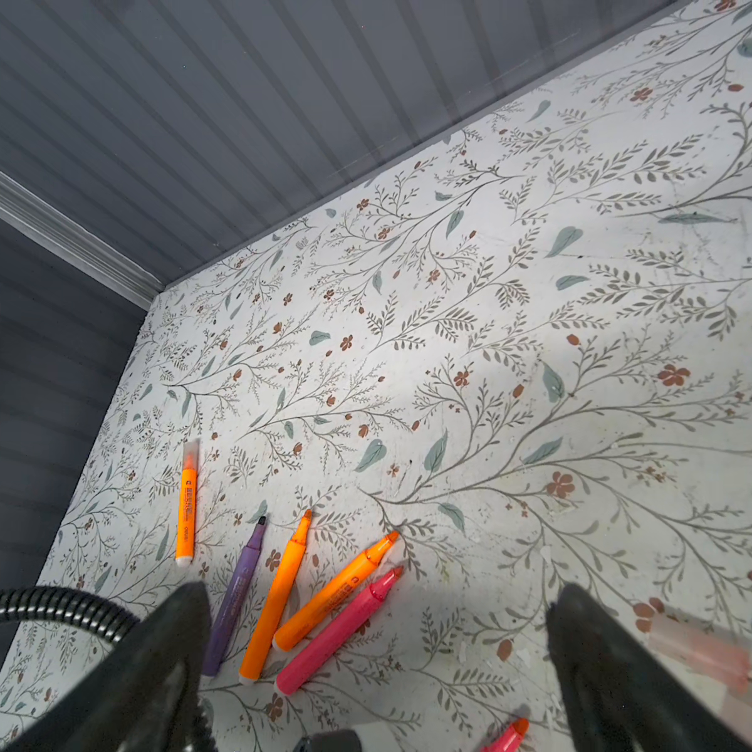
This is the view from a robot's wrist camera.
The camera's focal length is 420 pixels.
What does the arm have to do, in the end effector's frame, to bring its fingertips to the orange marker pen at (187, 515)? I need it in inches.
left 7.8 inches, then down 9.5 inches, then forward 10.6 inches
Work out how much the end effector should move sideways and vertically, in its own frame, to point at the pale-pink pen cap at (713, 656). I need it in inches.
right 5.8 inches, then down 4.0 inches
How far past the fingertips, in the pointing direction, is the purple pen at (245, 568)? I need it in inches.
7.5 inches
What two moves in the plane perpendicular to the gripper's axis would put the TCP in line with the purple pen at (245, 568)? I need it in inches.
left 4.4 inches, then down 8.7 inches
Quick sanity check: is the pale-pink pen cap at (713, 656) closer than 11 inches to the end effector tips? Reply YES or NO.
YES
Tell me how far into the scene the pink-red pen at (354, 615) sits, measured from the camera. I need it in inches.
11.3 inches
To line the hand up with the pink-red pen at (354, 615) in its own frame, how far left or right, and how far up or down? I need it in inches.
left 0.6 inches, then down 7.2 inches
